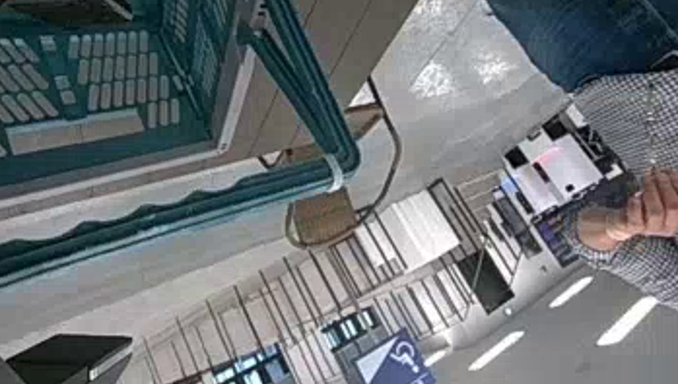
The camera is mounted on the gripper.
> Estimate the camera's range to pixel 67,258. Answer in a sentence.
In this image, the depth of pixel 67,258 is roughly 13.4 cm.
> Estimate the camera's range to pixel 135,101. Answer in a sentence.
In this image, the depth of pixel 135,101 is roughly 34.1 cm.
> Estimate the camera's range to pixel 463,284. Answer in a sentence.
In this image, the depth of pixel 463,284 is roughly 665.7 cm.
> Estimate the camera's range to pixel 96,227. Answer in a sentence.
In this image, the depth of pixel 96,227 is roughly 14.1 cm.
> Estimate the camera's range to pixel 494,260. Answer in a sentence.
In this image, the depth of pixel 494,260 is roughly 690.9 cm.
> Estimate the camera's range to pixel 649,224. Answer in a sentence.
In this image, the depth of pixel 649,224 is roughly 60.9 cm.
